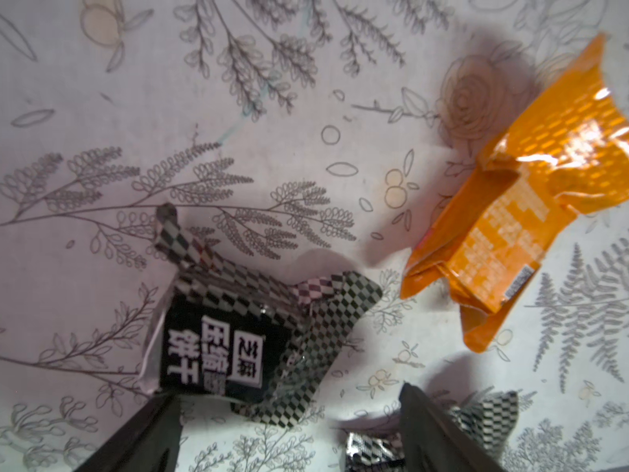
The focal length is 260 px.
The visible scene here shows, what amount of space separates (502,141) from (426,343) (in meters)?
0.076

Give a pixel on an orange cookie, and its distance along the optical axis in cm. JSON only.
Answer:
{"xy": [531, 204], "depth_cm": 9.2}

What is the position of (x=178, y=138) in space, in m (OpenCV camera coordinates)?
(-0.040, -0.027, 0.076)

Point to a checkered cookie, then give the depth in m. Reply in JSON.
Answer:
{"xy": [237, 342], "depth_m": 0.072}

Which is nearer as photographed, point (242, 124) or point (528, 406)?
point (242, 124)

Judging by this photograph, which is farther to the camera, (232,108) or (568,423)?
(568,423)

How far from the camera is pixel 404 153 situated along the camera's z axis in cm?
9.5

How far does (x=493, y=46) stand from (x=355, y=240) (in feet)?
0.251

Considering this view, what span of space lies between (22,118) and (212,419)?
0.350 ft

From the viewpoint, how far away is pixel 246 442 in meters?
0.101

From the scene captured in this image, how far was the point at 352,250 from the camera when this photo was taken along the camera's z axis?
97 mm

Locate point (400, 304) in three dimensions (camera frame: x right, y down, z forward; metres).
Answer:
(0.033, 0.026, 0.107)

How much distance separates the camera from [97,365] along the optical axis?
8.1 cm

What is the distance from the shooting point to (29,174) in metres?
0.067

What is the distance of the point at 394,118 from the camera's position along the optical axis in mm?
92

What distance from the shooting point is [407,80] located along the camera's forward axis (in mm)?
91

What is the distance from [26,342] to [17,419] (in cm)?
2.7

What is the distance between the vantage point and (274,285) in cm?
8.7
